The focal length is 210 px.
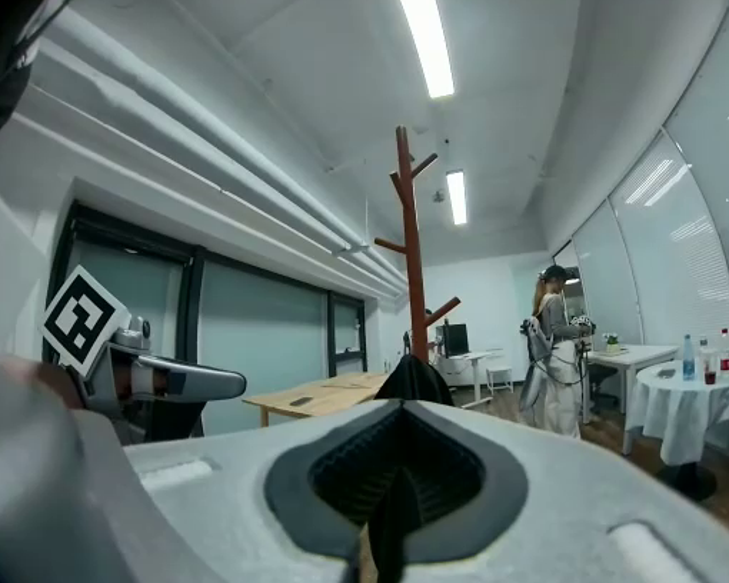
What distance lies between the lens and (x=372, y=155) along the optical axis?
8.707 ft

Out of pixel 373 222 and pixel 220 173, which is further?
pixel 373 222

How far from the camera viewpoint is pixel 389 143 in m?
2.460

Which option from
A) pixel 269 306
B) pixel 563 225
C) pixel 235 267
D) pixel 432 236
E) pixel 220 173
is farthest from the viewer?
pixel 432 236

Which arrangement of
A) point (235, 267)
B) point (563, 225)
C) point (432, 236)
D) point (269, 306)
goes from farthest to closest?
point (432, 236), point (563, 225), point (269, 306), point (235, 267)

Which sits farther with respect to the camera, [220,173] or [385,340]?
[385,340]

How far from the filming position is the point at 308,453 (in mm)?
65

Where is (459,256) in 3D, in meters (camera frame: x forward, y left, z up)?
(4.403, -2.065, 0.784)

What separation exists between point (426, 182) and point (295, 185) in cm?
261.7

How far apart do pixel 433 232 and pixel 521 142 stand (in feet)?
8.892

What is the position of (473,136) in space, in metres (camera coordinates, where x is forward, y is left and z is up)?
(2.295, -1.386, 2.099)

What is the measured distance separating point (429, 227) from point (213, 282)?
168.50 inches

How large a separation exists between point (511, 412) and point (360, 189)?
411.2 cm

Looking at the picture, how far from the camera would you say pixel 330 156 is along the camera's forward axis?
2661 mm

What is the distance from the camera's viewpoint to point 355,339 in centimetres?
375.7

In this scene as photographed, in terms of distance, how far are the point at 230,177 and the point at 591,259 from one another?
4.181 metres

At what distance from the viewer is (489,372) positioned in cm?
352.2

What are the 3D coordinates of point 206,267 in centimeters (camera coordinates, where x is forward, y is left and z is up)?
(167.2, 134.7, 20.2)

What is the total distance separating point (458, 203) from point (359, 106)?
184.5 cm

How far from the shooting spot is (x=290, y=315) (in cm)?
249.7

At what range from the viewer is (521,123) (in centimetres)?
193.6

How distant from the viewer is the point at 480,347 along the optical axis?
12.614 feet

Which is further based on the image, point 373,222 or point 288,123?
point 373,222
